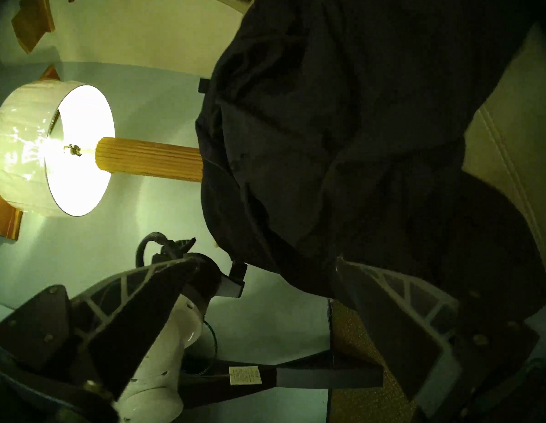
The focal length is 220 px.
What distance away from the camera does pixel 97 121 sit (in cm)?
73.0

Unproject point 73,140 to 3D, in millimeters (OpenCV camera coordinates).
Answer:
(-708, -250, 658)

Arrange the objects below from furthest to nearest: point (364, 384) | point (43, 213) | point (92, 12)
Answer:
1. point (92, 12)
2. point (364, 384)
3. point (43, 213)

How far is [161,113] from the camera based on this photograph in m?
1.160

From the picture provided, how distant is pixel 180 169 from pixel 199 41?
0.866m

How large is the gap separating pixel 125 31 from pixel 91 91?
0.697 m

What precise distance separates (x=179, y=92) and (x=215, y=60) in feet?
0.954

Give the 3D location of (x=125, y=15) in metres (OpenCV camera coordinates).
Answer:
(-0.758, -1.013, 0.865)

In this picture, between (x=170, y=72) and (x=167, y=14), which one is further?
(x=170, y=72)

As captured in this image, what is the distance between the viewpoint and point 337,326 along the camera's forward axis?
41.65 inches

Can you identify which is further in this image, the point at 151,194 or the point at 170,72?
the point at 170,72

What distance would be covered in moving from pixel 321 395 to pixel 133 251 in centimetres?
115.4

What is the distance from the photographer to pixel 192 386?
602 mm

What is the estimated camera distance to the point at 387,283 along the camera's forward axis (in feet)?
0.271

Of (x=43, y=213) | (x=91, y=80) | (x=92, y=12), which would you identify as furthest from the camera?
(x=91, y=80)

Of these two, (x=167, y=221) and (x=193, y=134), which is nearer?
(x=167, y=221)

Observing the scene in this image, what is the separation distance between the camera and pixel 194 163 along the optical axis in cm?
72.1

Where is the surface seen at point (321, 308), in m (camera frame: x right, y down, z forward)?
(0.252, 0.499, 1.135)

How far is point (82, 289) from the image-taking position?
2.732ft

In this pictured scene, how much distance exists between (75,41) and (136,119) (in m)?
0.679

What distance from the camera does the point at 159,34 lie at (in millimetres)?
1005

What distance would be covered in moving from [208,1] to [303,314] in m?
1.584

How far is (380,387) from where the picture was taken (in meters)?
0.726
